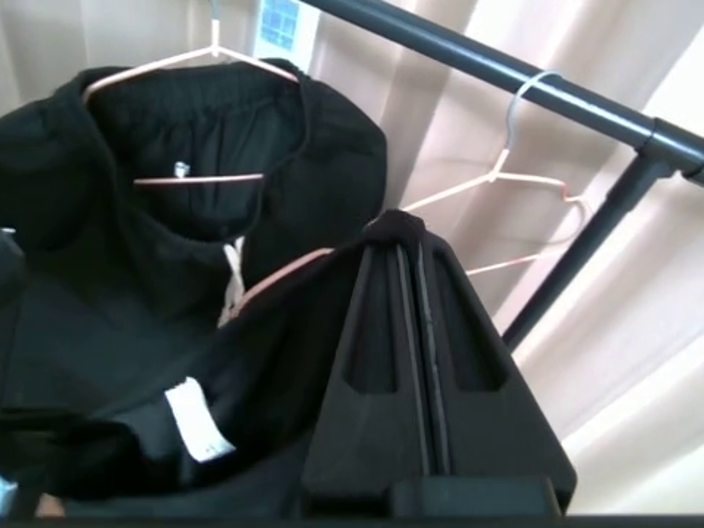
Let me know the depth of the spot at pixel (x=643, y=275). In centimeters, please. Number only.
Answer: 64.8
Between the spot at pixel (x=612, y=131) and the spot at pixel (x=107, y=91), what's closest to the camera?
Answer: spot at pixel (x=612, y=131)
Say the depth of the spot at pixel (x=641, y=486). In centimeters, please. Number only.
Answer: 82.3
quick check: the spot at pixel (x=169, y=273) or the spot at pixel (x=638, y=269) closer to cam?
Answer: spot at pixel (x=169, y=273)
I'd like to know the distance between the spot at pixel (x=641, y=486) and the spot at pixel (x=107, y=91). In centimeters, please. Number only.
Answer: 99.8
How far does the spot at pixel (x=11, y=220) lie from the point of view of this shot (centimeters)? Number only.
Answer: 44.1
